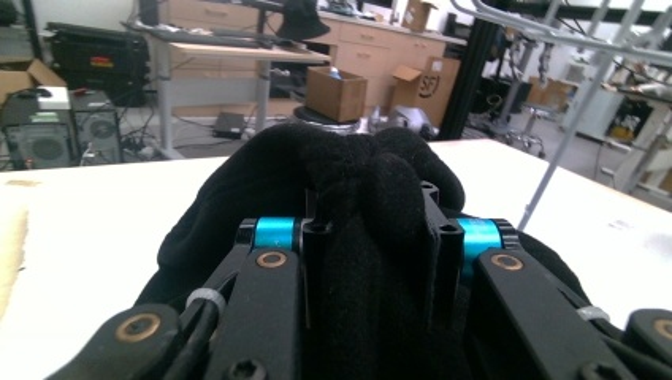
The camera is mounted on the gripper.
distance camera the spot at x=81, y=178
Approx. 0.36 meters
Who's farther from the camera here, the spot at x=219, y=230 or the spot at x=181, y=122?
The spot at x=181, y=122
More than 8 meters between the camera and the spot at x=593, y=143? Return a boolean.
False
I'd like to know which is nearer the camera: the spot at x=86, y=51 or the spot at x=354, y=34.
The spot at x=86, y=51
